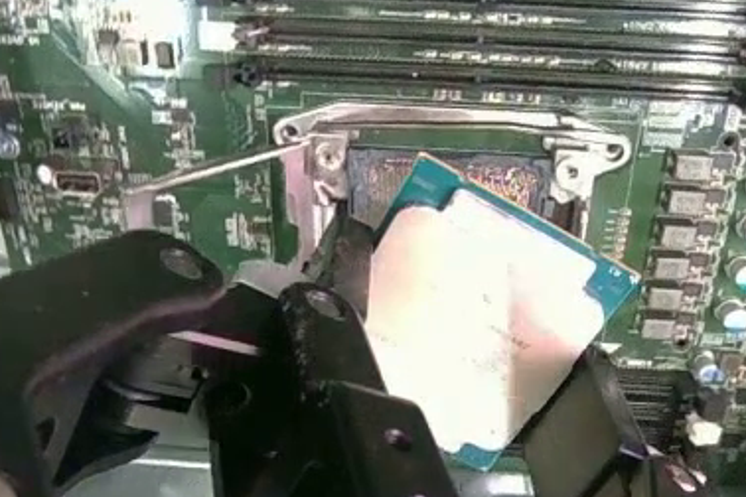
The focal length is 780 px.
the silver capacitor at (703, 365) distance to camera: 0.25 m.
